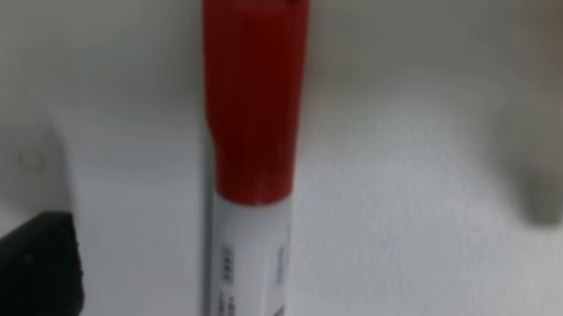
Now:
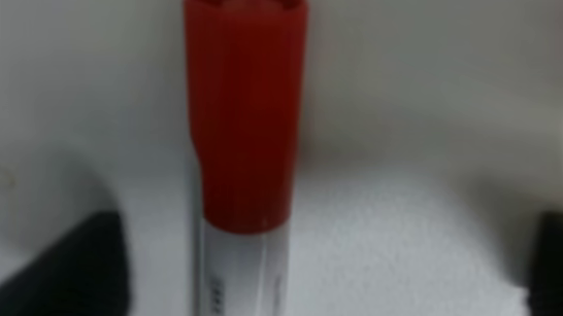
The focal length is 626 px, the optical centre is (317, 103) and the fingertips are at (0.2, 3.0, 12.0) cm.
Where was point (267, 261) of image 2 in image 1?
[272, 232]
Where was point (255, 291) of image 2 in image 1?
[261, 259]
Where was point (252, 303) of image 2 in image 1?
[258, 270]
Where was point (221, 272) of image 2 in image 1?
[231, 241]
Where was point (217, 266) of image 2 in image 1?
[227, 235]
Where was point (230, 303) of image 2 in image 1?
[239, 270]
